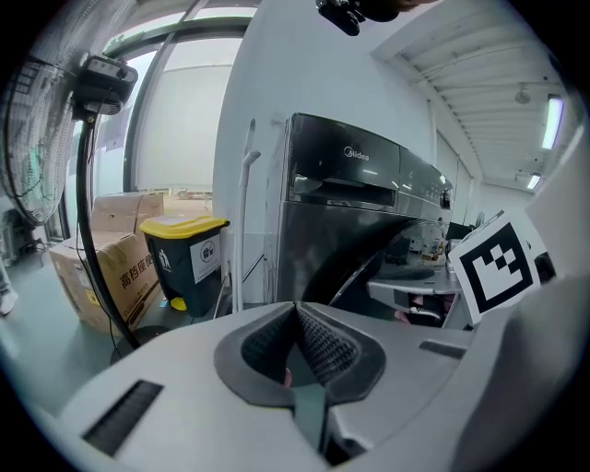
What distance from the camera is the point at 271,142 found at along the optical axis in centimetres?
84.7

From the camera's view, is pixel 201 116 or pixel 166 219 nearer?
pixel 166 219

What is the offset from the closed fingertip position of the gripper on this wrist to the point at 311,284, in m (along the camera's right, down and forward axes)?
(0.023, 0.042, 0.135)

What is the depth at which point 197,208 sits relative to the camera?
1086mm

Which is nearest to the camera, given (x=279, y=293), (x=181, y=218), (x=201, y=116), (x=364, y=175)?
(x=364, y=175)

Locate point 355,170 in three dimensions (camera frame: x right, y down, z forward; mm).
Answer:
(97, -98, 201)

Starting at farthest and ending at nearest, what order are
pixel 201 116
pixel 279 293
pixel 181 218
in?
pixel 201 116, pixel 181 218, pixel 279 293

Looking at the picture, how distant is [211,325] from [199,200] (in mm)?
1316

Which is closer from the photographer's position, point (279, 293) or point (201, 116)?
point (279, 293)

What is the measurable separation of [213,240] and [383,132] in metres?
1.700

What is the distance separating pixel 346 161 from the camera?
19.5 cm

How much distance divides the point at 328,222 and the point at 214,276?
87.0cm

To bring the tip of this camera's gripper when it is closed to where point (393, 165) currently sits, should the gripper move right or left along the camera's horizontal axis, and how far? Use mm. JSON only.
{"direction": "right", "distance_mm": 174}

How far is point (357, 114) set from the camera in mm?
930

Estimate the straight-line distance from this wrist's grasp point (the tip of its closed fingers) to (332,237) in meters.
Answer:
0.134

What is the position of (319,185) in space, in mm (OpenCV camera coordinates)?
(37, -68, 198)

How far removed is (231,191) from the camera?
2.796ft

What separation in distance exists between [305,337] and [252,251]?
747 mm

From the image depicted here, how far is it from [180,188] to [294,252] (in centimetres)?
134.0

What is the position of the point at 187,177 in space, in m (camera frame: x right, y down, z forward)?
(-0.925, -0.475, 0.995)

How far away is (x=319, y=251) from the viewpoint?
228 millimetres

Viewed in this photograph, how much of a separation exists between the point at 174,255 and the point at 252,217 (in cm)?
51.0

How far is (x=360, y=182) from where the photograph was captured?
208mm

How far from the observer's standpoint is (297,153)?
0.182 m

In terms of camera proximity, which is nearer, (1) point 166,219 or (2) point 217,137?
(1) point 166,219

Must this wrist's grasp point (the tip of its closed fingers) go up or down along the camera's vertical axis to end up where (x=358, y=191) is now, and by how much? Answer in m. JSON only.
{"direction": "up", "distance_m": 0.120}

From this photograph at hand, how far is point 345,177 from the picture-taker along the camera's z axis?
20.1 cm
